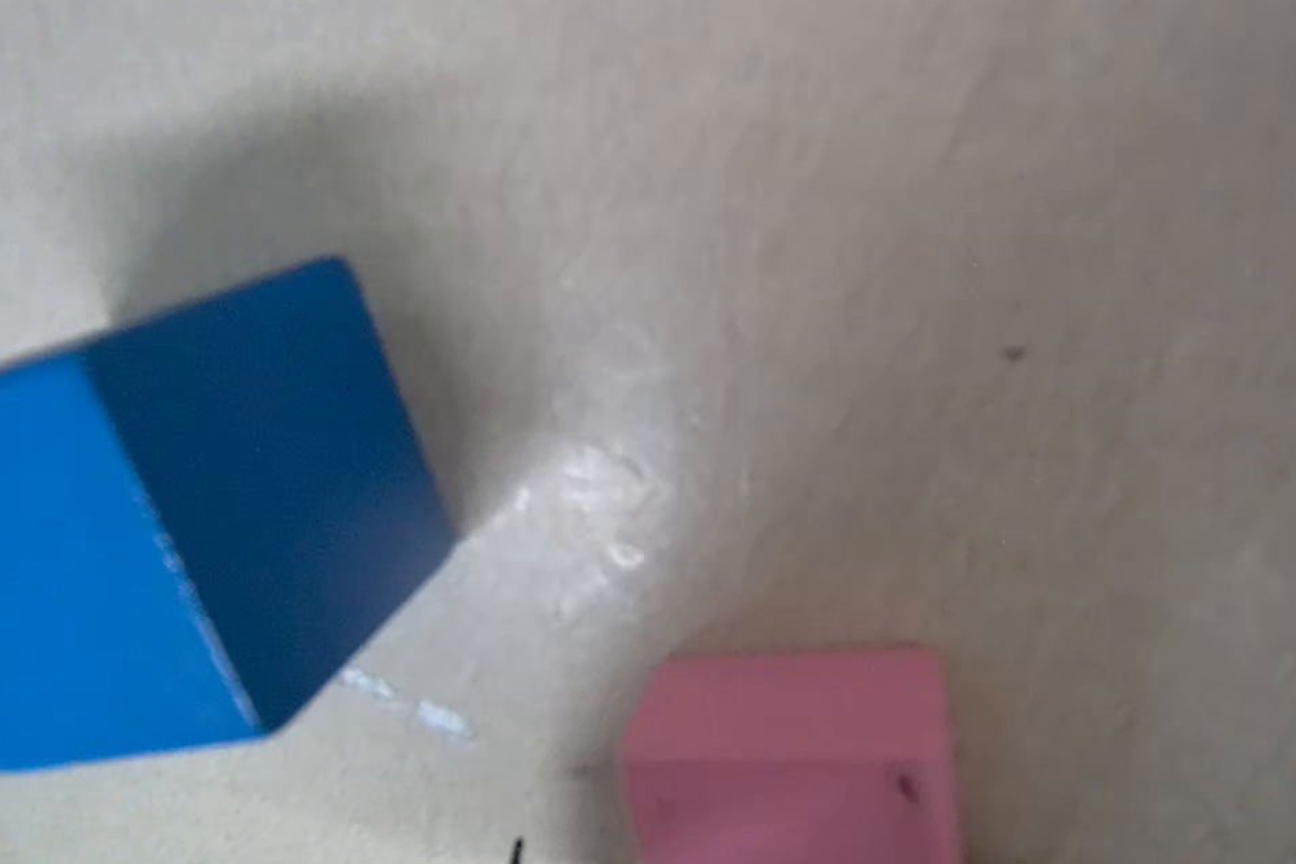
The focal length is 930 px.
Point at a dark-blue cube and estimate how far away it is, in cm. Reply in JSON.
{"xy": [140, 522], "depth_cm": 6.2}
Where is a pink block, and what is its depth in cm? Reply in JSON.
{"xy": [786, 762], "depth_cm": 7.7}
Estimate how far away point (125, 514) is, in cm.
6.2
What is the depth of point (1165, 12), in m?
0.067
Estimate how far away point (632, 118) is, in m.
0.076
